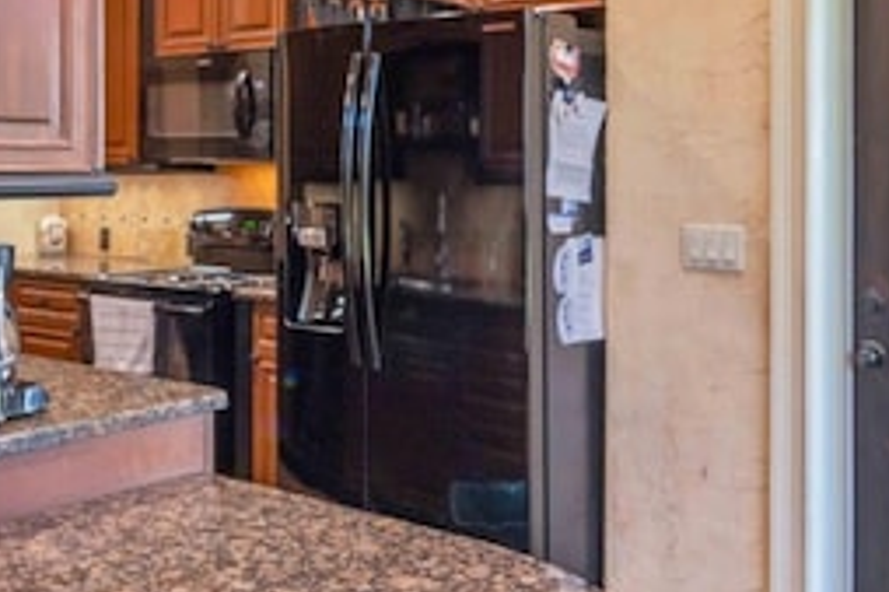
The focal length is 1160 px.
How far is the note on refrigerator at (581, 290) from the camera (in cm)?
305.7
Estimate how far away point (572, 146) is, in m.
3.041
